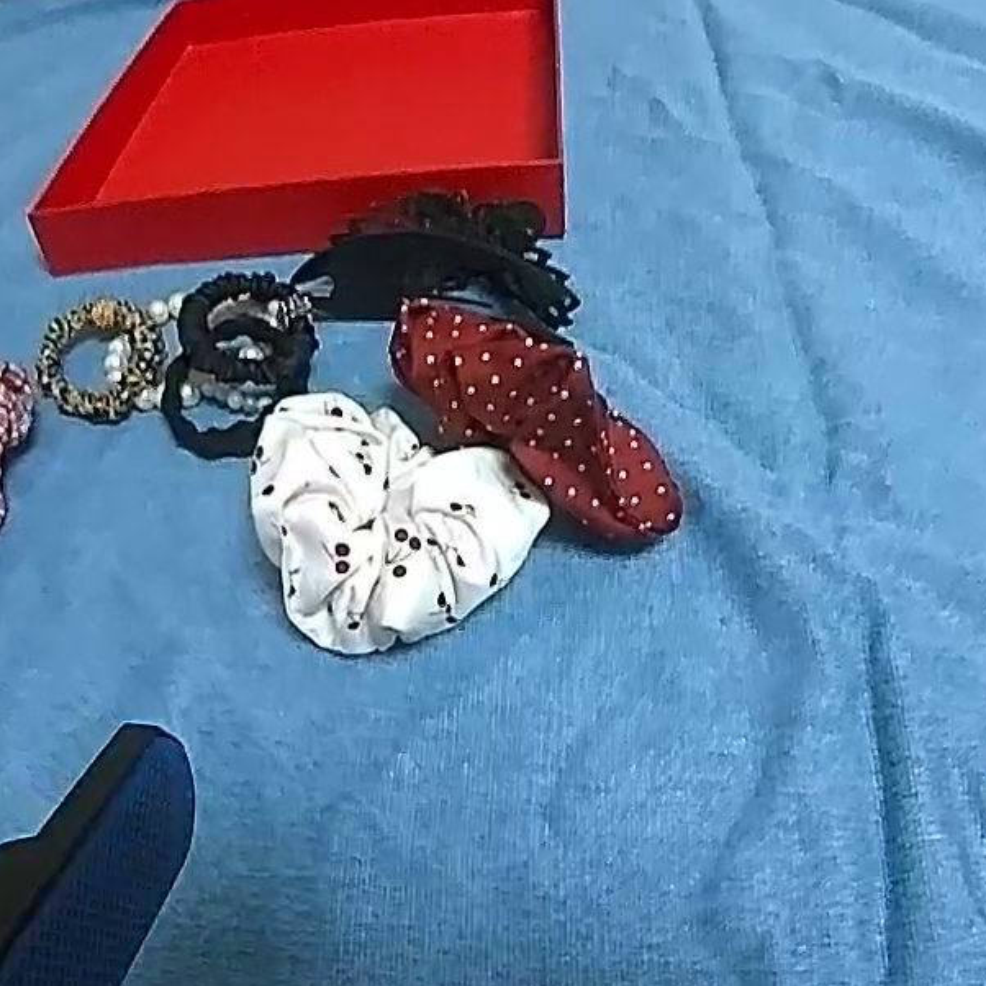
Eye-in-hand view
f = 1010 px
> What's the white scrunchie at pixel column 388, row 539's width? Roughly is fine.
71 mm.
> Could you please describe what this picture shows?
Several scrunchies and hair ties, along with a black hair accessory, lie on a blue cloth near an open, empty box, with part of a dark gripper finger visible at the lower left.
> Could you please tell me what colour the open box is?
The open box is red.
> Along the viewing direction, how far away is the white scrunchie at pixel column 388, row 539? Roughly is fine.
249 mm.
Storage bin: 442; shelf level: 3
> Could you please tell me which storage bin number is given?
Bin 442
